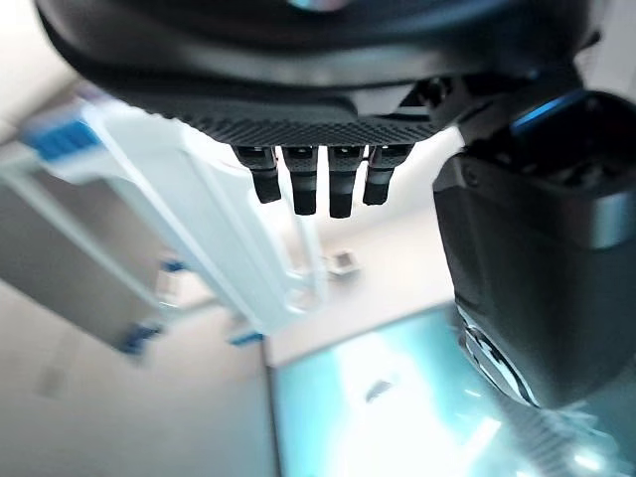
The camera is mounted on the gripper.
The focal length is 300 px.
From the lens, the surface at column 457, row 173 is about 7.0 centimetres away.
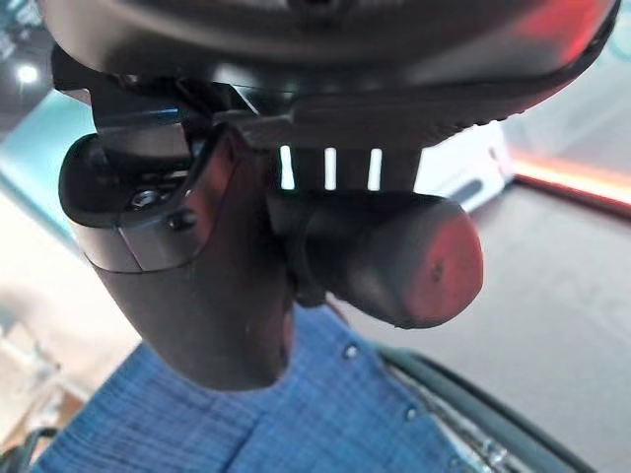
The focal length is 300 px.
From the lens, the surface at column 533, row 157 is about 83.0 centimetres away.
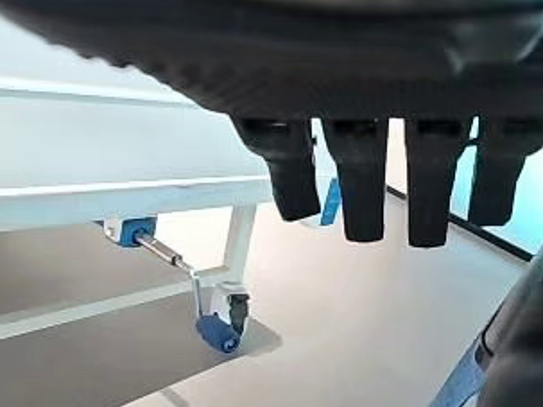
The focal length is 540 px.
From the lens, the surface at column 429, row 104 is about 7.7 centimetres away.
